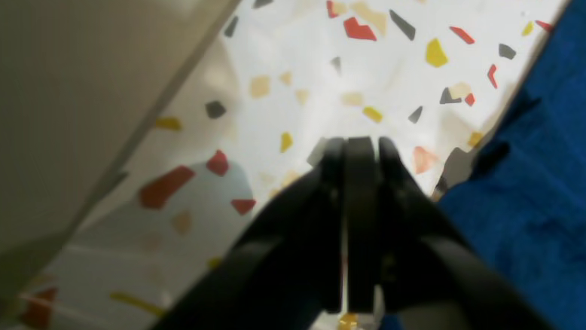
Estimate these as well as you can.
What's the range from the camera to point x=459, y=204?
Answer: Roughly 18.1 cm from the viewpoint.
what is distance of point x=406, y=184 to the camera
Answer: Somewhere near 9.5 cm.
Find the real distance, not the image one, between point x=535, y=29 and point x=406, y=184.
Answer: I'd say 16.4 cm.
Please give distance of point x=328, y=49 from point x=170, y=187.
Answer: Close to 8.7 cm.
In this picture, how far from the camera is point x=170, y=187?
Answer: Maybe 16.4 cm.
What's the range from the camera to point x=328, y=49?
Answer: About 18.1 cm.
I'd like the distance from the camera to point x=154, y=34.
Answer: I'd say 17.7 cm.
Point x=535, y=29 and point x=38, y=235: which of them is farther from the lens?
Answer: Point x=535, y=29, I'd say.
